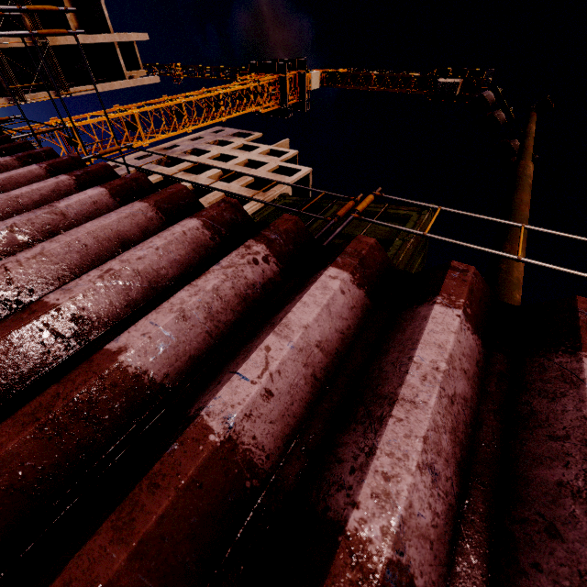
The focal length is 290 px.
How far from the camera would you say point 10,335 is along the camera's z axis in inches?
46.2

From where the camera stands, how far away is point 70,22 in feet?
92.7

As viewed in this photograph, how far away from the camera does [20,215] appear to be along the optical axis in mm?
1918

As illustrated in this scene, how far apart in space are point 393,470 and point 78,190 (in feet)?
9.66

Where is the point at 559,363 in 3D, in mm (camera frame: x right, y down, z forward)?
(963, 254, 1061)

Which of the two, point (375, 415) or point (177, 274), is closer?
point (375, 415)

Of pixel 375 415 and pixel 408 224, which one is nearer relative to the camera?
pixel 375 415

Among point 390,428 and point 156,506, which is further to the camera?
point 390,428

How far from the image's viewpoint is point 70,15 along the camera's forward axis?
30875 mm

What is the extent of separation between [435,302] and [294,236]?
0.87 meters

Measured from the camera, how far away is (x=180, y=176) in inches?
1101

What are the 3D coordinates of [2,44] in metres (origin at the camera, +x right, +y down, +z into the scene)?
(-24.76, -21.17, 24.95)

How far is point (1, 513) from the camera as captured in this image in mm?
800

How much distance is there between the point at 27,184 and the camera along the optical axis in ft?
8.30

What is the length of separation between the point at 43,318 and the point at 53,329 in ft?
0.20

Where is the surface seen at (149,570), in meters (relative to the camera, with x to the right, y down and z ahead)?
(-0.33, 0.64, 0.68)

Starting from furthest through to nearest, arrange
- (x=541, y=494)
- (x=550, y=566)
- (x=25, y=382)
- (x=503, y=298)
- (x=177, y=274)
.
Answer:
(x=503, y=298) > (x=177, y=274) > (x=25, y=382) > (x=541, y=494) > (x=550, y=566)

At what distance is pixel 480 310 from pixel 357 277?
555 millimetres

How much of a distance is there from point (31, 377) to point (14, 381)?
0.17 feet

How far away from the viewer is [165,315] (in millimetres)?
1220

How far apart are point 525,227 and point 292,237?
6.18ft

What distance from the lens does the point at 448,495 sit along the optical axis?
82 centimetres

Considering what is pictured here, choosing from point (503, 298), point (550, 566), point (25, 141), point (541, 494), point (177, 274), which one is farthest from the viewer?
point (25, 141)
